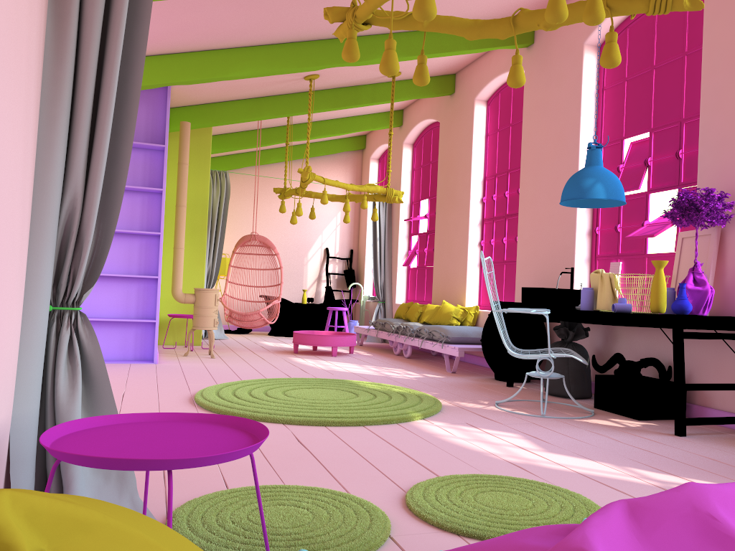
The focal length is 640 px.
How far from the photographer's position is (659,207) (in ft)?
36.2

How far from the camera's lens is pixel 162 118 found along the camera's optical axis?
7038mm

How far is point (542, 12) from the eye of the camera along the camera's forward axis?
3.37 meters

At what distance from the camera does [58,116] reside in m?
2.31

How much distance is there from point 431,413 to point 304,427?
1014mm

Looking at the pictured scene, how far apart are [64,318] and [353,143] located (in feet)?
36.5

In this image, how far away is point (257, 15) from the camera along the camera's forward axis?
5.57 metres

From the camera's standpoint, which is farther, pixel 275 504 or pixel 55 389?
pixel 275 504

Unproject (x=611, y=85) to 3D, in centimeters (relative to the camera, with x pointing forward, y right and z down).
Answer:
(641, 245, -198)

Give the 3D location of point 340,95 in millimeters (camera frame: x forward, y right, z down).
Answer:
(8737, -369, -2579)

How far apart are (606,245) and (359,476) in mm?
4346

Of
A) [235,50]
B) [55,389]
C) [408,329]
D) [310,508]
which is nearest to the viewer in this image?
[55,389]

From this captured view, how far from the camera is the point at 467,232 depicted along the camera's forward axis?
8710mm

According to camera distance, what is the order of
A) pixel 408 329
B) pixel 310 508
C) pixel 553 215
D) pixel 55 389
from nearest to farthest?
1. pixel 55 389
2. pixel 310 508
3. pixel 553 215
4. pixel 408 329

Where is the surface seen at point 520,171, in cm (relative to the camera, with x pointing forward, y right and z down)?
(752, 181, -131)

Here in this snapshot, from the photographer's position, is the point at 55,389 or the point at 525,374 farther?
the point at 525,374

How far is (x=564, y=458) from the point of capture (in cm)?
353

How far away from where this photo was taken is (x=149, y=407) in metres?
4.43

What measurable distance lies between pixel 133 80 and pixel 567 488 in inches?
102

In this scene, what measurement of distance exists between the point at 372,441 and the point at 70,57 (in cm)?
249

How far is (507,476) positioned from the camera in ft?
10.2

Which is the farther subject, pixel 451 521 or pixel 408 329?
pixel 408 329

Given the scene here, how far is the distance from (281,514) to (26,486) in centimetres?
87
